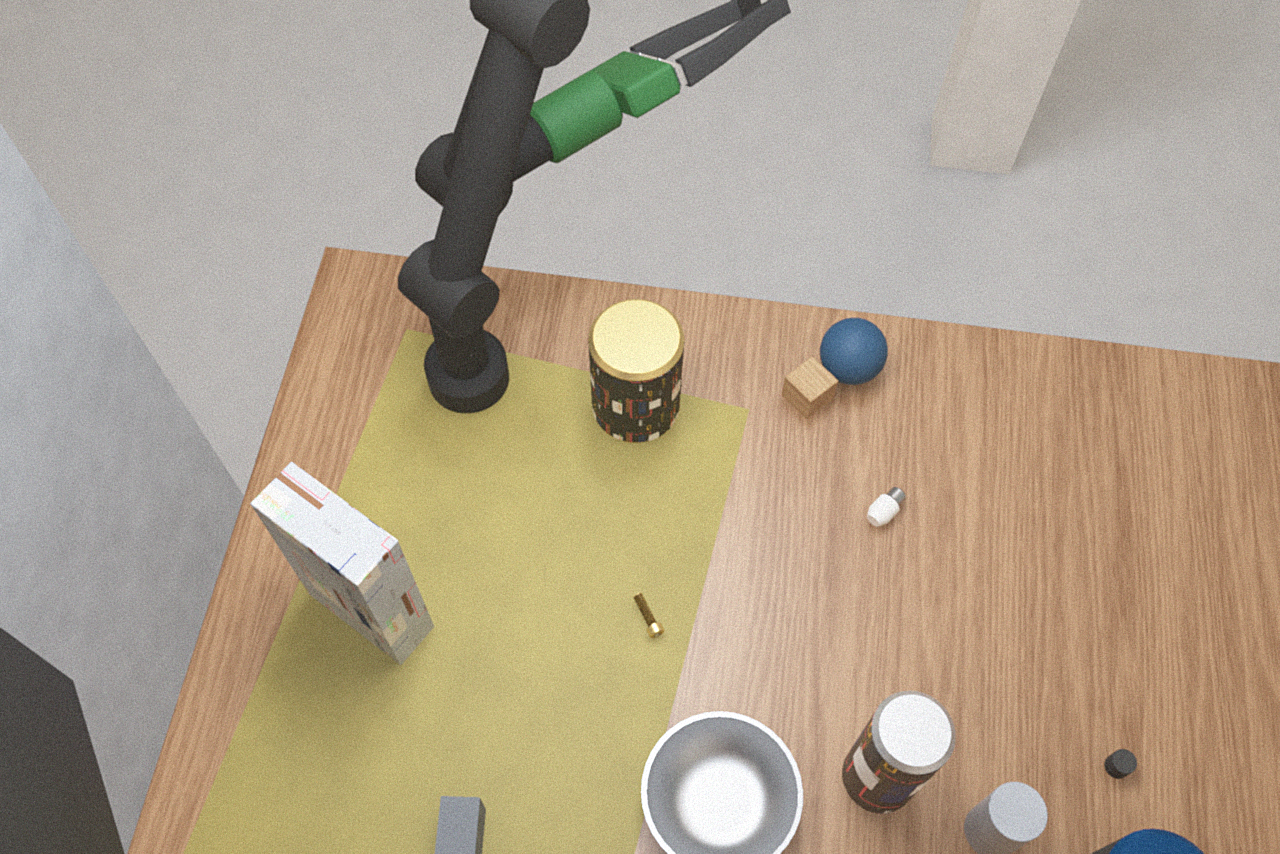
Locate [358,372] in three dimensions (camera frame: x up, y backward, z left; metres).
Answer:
(0.047, -1.051, 0.241)

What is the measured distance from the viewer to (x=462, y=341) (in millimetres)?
957

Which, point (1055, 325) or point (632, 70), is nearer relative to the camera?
point (632, 70)

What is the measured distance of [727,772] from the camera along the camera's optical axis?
0.888 meters

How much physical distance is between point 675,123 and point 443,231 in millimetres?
1289

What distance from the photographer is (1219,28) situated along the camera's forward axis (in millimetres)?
2208

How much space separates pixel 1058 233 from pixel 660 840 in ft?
4.777

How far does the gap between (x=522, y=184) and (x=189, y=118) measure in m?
0.591

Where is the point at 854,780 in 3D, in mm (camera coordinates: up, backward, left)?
(-245, -851, -149)

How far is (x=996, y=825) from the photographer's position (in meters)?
0.808

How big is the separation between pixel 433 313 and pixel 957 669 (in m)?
0.477

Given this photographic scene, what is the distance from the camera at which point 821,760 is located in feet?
2.945

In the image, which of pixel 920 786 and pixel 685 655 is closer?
pixel 920 786

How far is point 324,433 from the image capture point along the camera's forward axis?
3.357 ft

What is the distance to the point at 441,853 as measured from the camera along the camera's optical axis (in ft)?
2.707

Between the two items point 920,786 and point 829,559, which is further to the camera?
point 829,559

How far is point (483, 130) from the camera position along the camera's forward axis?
0.821 m

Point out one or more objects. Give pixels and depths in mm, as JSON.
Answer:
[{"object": "plug", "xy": [886, 507], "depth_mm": 973}, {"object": "cap", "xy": [1120, 763], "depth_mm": 880}]
